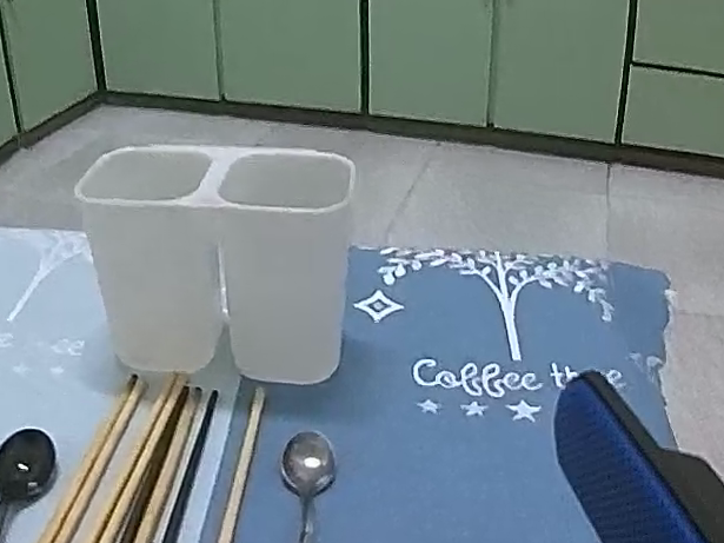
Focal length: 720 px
Input: To swap the places of the metal spoon at (305, 455) and the black spoon at (24, 461), which way in the image must the metal spoon at (305, 455) move, right or left?
Output: left
Input: To shift a zoomed-in viewing window from the black spoon at (24, 461) over to the metal spoon at (305, 455), would the window move left or right?
Output: right
Input: Pushing it away from the image centre, which direction does the white two-compartment holder at (200, 237) go: right or left?
Output: left
